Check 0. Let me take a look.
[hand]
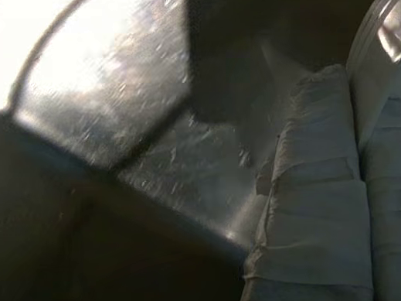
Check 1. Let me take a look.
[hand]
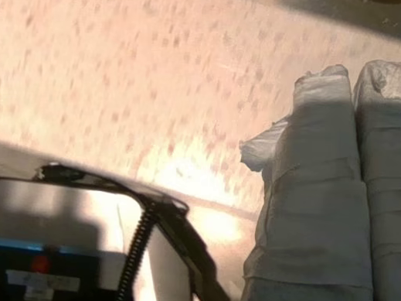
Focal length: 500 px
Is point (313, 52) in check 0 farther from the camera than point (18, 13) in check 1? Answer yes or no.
No
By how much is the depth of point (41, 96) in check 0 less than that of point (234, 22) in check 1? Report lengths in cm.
3.5
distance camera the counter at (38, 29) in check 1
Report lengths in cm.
24.1
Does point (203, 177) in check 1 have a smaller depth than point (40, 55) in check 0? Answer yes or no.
No
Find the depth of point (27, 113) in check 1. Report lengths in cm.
23.7
